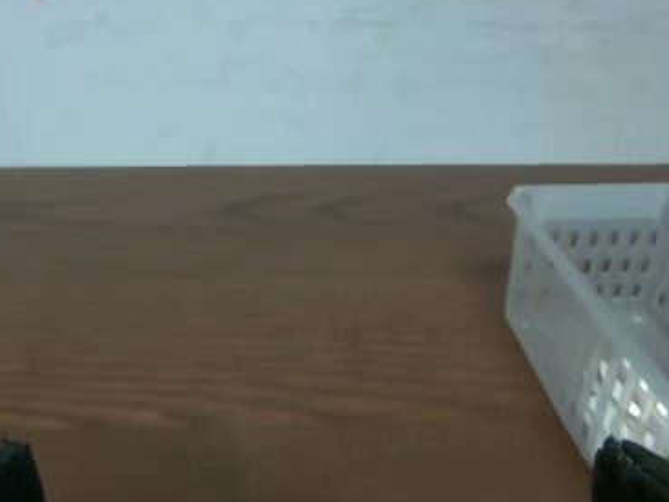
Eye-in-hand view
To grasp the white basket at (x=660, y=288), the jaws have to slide right.
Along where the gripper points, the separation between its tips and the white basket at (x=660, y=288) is 282 mm.
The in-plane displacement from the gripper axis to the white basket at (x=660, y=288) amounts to 238 mm to the right and 119 mm down.
